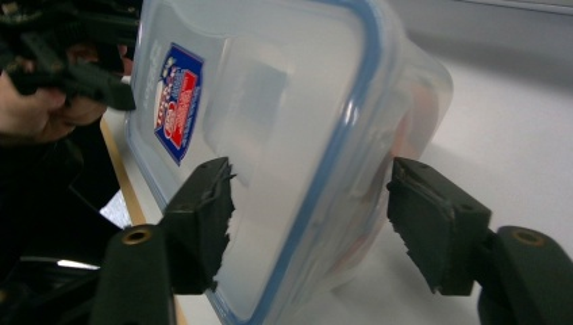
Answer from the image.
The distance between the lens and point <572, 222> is 11.4 centimeters.
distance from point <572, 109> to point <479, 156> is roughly 4.1 centimeters
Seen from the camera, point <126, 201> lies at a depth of 28.8 centimeters.
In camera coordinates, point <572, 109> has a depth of 12.9 centimeters.
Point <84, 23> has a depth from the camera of 22.4 centimeters.
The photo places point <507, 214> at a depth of 12.5 centimeters.
